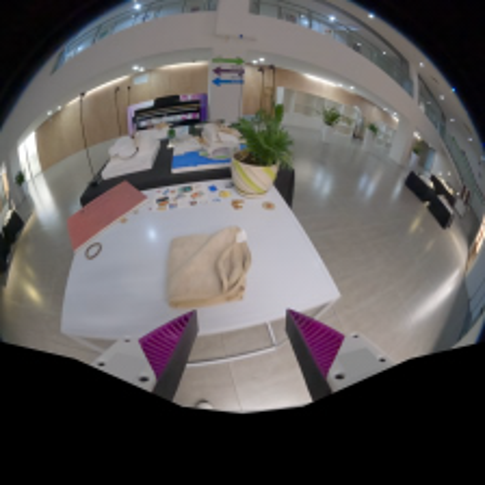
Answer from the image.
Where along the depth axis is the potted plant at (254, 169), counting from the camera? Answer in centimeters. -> 60.6 cm
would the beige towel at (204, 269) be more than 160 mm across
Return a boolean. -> true
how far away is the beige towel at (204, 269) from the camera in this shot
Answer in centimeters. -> 45.9 cm
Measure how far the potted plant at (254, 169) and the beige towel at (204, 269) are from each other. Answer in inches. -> 14.5 in
